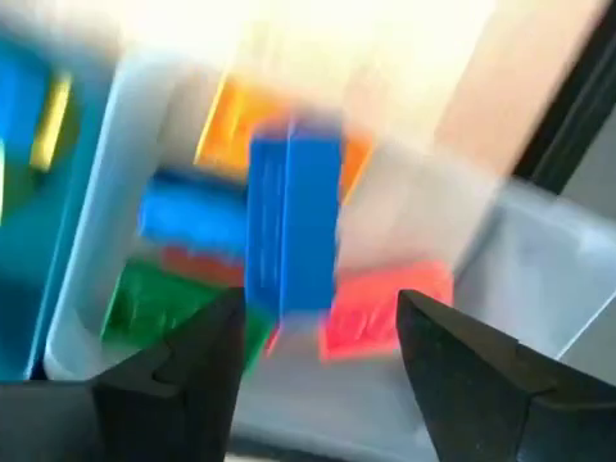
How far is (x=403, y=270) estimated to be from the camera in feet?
0.727

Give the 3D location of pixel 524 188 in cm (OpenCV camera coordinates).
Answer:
(10.7, -2.1, 21.7)

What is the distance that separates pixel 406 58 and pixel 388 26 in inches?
0.61

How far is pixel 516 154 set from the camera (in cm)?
20.9

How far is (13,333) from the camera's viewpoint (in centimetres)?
16.3

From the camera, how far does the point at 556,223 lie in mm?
178

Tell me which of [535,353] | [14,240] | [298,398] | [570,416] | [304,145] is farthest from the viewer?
[298,398]

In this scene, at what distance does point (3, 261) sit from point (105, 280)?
6.1cm

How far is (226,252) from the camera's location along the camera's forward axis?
0.166m

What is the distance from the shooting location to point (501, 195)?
0.216 m

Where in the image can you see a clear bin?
[553, 277]

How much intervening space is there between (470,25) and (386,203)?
8.3 cm

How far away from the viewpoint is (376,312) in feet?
0.678

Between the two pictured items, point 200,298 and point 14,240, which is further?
point 14,240

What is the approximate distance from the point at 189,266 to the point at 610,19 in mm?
206

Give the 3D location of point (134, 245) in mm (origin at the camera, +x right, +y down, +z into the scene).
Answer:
(-76, 6, 175)

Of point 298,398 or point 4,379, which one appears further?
point 298,398

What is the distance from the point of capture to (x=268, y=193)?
132mm

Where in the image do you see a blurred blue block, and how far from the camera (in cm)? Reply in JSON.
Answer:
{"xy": [293, 220], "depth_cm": 12.6}
